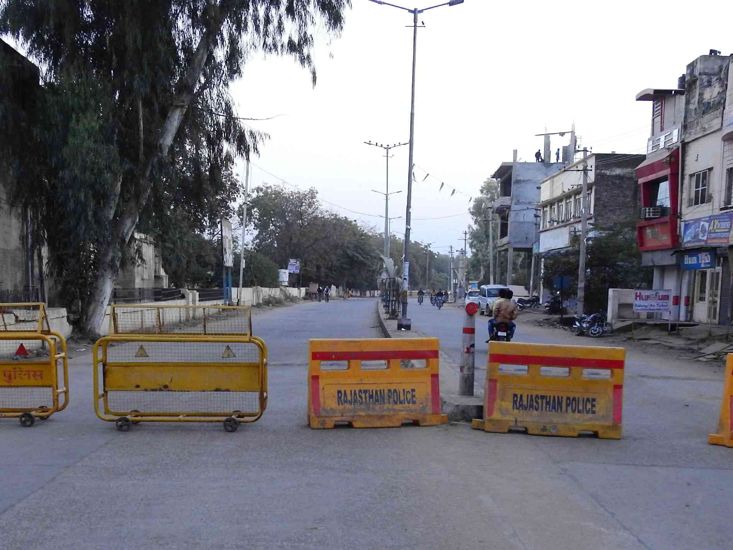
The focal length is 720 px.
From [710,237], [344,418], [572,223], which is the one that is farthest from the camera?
[572,223]

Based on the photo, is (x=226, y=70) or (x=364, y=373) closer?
(x=364, y=373)

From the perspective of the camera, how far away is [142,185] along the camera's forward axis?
1987 centimetres

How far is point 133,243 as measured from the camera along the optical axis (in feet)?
75.8

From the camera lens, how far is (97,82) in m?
18.5

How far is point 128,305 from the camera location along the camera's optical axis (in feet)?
30.9

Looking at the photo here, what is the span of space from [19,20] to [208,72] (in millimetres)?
4959

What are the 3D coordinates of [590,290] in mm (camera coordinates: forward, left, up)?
(34544, -10821, -766)

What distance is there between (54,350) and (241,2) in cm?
1395

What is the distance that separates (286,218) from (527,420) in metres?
67.4

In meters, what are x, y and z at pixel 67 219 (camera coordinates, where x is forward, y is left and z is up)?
(19.00, 7.78, 1.44)

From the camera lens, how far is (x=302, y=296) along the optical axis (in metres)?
75.7

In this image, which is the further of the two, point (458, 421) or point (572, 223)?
point (572, 223)

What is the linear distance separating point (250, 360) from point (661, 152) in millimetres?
25796

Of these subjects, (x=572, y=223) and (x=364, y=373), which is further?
(x=572, y=223)

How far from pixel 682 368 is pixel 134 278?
2704 centimetres

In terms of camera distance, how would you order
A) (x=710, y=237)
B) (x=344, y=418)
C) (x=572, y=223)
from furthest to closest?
(x=572, y=223) > (x=710, y=237) > (x=344, y=418)

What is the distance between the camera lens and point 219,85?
2140cm

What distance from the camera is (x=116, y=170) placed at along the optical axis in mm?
18599

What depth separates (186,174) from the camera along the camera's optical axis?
884 inches

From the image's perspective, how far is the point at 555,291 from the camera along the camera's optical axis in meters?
38.9

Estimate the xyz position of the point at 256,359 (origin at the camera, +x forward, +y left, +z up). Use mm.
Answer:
(8698, 1314, -1017)

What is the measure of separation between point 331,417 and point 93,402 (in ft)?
12.7
